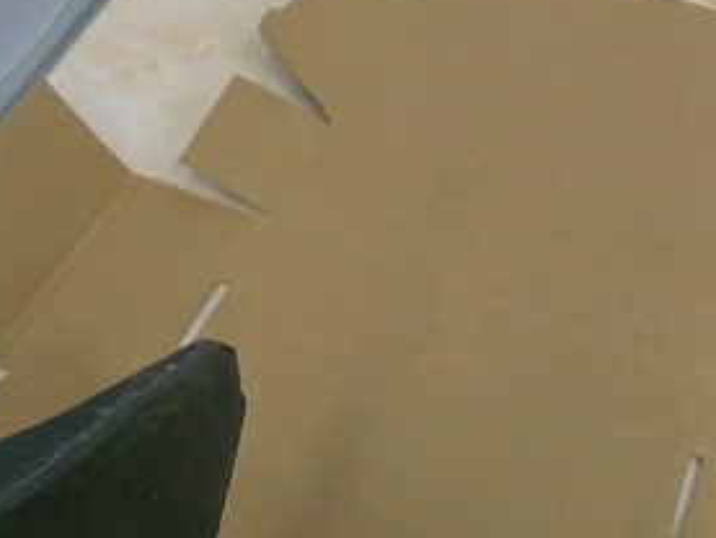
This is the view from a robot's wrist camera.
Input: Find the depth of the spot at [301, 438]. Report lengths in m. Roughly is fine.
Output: 0.33 metres
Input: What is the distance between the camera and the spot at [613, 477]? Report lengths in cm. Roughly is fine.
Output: 32 centimetres
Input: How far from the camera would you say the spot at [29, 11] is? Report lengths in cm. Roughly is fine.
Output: 50 centimetres
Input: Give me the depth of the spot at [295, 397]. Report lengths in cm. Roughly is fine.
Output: 34 centimetres
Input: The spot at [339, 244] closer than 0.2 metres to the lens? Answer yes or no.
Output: No
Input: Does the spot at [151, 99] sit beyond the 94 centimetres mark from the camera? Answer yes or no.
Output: No
